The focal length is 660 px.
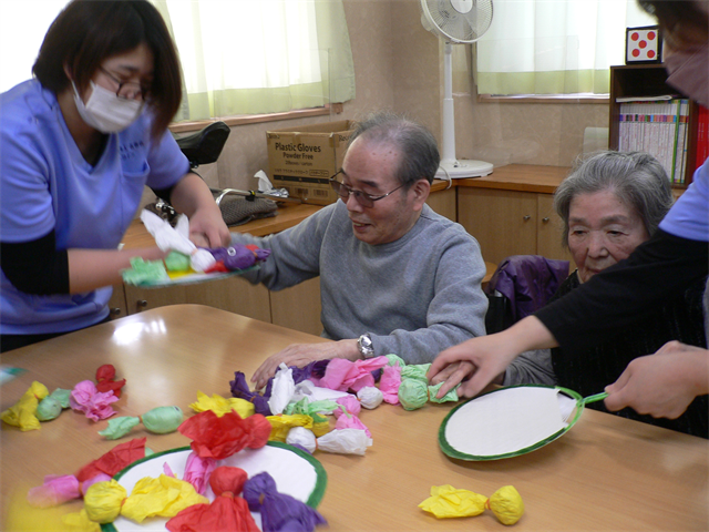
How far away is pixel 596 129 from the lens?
132 inches

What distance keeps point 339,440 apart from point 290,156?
2131 mm

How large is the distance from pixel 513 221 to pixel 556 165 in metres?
0.57

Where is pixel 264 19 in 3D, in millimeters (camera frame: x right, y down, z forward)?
(-423, -1154, 3068)

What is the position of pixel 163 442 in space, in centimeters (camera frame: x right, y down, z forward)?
(-33, 30, 112)

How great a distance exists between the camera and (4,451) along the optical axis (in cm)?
111

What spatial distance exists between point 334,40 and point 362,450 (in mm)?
2775

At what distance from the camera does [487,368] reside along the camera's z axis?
3.74 feet

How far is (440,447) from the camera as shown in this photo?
1052 mm

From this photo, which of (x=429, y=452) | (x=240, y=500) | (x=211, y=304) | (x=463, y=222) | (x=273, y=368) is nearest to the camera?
(x=240, y=500)

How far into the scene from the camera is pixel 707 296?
3.77ft

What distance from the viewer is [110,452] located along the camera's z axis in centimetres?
101

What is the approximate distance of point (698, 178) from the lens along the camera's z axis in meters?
1.07

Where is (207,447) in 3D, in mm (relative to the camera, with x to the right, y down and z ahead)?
(-215, 265, 959)

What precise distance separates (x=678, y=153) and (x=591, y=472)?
2398mm

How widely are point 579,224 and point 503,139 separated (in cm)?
237

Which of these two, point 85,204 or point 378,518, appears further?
point 85,204

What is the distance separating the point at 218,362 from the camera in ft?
4.71

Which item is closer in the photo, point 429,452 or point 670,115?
point 429,452

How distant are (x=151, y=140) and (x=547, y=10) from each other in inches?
100

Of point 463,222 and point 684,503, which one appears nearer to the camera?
point 684,503

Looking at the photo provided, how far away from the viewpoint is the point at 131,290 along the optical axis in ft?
7.52

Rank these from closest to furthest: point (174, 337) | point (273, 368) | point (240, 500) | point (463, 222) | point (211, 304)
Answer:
point (240, 500) < point (273, 368) < point (174, 337) < point (211, 304) < point (463, 222)
